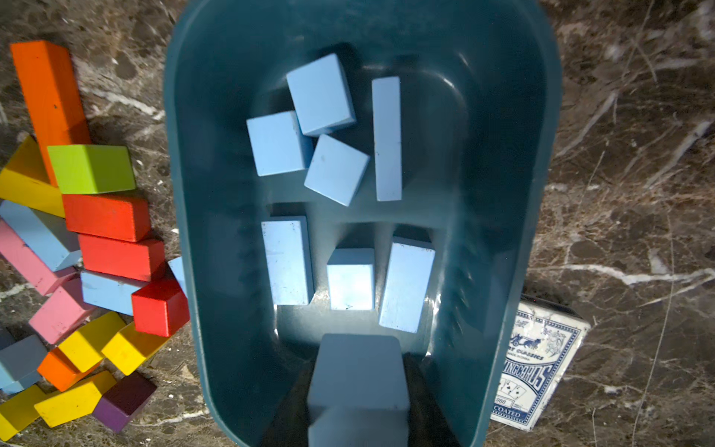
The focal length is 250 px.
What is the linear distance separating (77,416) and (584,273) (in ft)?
1.535

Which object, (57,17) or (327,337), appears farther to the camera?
(57,17)

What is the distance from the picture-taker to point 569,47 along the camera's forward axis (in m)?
0.144

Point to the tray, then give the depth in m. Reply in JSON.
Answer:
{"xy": [185, 154], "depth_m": 0.121}

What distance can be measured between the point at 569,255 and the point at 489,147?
9.8 centimetres

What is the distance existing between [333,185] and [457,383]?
0.140m

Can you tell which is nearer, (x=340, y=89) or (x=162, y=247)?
(x=340, y=89)

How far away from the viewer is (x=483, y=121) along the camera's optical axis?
0.143 metres

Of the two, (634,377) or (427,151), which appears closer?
(427,151)

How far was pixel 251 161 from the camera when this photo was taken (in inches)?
6.64

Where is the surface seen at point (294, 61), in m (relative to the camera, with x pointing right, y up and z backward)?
(-0.037, 0.096, -0.153)

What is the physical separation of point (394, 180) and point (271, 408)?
0.169m

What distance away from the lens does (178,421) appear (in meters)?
0.257

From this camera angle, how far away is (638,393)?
0.188 meters

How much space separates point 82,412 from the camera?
0.816 feet

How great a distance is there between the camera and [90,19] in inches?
6.75

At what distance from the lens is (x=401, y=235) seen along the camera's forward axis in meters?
0.178

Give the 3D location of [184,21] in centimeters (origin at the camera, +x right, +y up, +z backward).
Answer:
(-7.0, 8.0, -10.3)
